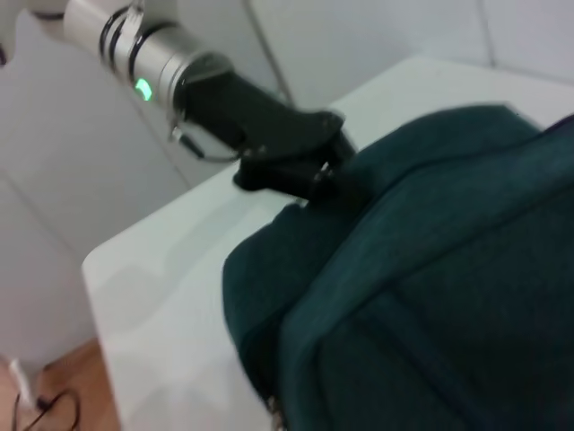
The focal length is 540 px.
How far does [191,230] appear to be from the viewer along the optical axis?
689mm

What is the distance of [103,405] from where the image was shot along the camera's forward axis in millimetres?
1489

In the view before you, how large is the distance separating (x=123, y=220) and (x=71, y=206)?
5.60 inches

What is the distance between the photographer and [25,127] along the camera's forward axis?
128.0 cm

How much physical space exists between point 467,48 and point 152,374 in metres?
0.600

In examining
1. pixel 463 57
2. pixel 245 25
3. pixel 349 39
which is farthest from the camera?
pixel 245 25

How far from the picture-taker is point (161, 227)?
0.717 metres

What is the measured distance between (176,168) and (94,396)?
0.676 metres

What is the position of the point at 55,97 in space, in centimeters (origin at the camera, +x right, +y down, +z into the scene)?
(-55.4, -28.0, 127.7)

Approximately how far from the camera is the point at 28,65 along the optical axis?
1.221 m

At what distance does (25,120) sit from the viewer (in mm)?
1273

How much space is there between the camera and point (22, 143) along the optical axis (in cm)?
129.4

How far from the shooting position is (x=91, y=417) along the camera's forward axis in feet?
4.834

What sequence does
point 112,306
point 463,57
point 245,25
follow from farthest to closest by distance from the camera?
point 245,25 > point 463,57 > point 112,306

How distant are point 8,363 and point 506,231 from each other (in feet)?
5.529

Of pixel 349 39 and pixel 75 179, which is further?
pixel 75 179

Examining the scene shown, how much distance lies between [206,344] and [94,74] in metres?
0.972

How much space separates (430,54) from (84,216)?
3.298ft

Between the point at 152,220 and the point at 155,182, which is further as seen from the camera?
the point at 155,182

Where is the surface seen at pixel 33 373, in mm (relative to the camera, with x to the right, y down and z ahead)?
(-774, 467, 1636)

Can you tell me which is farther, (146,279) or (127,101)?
(127,101)

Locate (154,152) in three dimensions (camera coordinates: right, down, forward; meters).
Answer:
(-0.372, -0.176, 1.464)

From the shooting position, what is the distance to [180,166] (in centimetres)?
156.0
